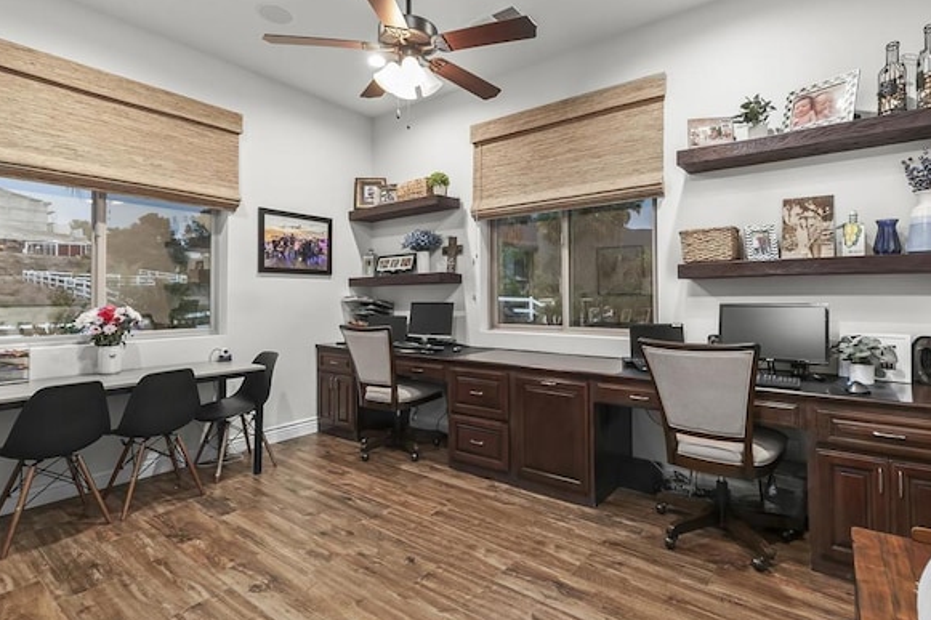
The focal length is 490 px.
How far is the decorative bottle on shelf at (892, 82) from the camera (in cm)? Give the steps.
Opposite edges: (890, 41), (893, 112)
Physical size ≈ 36.2 cm
Size in pixels = √((893 − 890)² + (112 − 41)²) = 71 px
Depth = focal length × physical size ÷ size in pixels = 490 × 36.2 ÷ 71 = 249.8 cm
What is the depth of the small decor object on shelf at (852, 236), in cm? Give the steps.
Opposite edges: (852, 211), (852, 256)
Physical size ≈ 24.0 cm
Size in pixels = 256 − 211 = 45 px
Depth = focal length × physical size ÷ size in pixels = 490 × 24.0 ÷ 45 = 261.3 cm
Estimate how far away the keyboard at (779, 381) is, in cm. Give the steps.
Opposite edges: (756, 378), (801, 383)
Physical size ≈ 23.1 cm
Size in pixels = √((801 − 756)² + (383 − 378)²) = 45 px
Depth = focal length × physical size ÷ size in pixels = 490 × 23.1 ÷ 45 = 251.5 cm
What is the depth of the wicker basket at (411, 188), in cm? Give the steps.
Opposite edges: (396, 192), (429, 186)
Physical size ≈ 30.9 cm
Size in pixels = √((429 − 396)² + (192 − 186)²) = 34 px
Depth = focal length × physical size ÷ size in pixels = 490 × 30.9 ÷ 34 = 445.3 cm
